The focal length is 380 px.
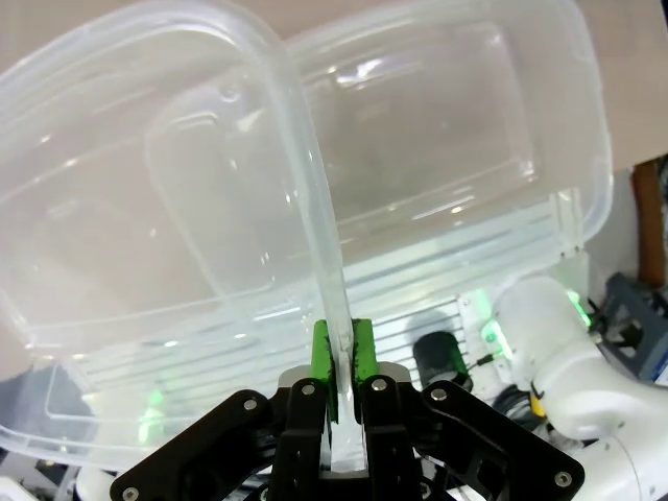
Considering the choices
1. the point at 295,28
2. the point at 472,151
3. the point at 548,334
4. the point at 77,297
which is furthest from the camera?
the point at 548,334

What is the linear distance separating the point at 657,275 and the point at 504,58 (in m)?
1.727

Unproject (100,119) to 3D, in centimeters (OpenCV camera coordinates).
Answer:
(-22.1, -13.1, 29.4)

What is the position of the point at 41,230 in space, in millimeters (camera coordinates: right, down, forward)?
(-342, -33, 348)

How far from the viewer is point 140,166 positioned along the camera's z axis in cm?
31.6

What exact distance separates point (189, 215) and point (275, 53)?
0.165m

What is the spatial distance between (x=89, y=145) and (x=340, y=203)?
0.257 m

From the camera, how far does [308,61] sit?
11.58 inches

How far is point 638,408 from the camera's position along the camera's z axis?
0.303m

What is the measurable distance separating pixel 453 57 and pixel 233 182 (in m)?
0.224

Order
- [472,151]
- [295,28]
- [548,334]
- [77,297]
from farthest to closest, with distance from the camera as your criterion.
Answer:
[548,334]
[77,297]
[472,151]
[295,28]

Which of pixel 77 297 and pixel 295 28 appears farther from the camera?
pixel 77 297

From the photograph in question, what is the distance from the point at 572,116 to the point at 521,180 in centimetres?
8.9

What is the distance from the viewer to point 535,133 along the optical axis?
0.320 m

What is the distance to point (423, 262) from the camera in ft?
1.262

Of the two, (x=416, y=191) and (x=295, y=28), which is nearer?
(x=295, y=28)

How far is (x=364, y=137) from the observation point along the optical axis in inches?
12.85

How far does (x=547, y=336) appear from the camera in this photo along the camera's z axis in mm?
462

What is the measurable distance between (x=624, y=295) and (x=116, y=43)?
1881 millimetres

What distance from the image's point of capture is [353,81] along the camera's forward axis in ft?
0.996

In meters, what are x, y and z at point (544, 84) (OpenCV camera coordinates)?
(0.200, -0.166, 0.297)

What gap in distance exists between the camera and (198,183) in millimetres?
321

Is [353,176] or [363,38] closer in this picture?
[363,38]
